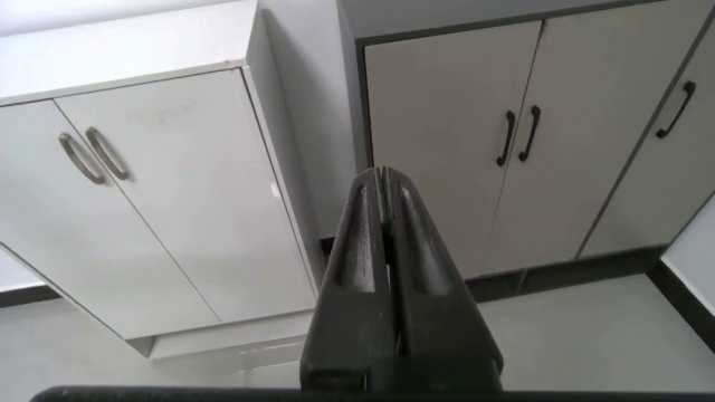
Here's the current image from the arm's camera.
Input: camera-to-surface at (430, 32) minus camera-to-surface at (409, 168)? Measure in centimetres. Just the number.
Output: -17.1
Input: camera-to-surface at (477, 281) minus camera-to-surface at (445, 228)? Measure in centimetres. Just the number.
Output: 25.0
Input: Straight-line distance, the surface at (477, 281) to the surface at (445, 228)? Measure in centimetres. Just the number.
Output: 35.0
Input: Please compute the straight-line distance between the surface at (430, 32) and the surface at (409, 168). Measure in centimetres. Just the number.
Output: 24.8
